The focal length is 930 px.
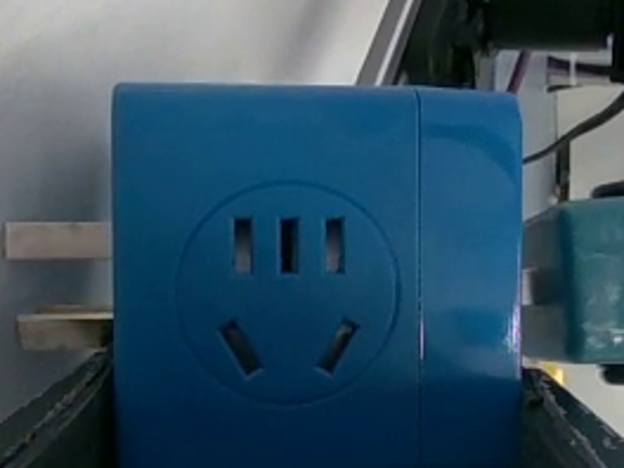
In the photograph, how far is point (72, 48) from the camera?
16.8cm

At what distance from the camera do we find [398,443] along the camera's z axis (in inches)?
5.10

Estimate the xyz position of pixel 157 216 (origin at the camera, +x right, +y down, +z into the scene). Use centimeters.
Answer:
(-2.1, -0.2, 12.7)

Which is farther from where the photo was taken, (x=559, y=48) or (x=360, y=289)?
(x=559, y=48)

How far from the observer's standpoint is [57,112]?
0.17 metres

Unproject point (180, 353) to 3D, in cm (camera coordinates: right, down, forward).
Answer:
(-1.8, 1.6, 12.7)

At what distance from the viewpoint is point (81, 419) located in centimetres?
11.7

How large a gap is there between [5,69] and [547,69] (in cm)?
68.9

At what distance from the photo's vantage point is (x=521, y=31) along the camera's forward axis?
422mm

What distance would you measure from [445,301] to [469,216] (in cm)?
1.3

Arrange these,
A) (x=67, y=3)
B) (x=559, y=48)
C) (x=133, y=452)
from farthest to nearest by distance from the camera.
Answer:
(x=559, y=48), (x=67, y=3), (x=133, y=452)

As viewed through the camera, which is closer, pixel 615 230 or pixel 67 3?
pixel 615 230

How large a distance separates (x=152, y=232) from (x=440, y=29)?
0.28 metres

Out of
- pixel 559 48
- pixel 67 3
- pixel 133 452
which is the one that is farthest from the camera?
pixel 559 48

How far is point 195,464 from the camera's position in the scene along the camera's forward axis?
0.417 feet

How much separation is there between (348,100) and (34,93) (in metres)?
0.06

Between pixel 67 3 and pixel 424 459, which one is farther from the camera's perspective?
pixel 67 3

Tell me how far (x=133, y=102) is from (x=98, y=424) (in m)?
0.04

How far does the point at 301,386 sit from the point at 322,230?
0.02 m

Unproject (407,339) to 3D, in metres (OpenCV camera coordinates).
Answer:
(0.014, 0.015, 0.130)

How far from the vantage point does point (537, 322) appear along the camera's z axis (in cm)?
15.4

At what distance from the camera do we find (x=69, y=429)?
4.44 inches

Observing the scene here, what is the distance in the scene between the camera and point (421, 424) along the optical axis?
0.13 meters
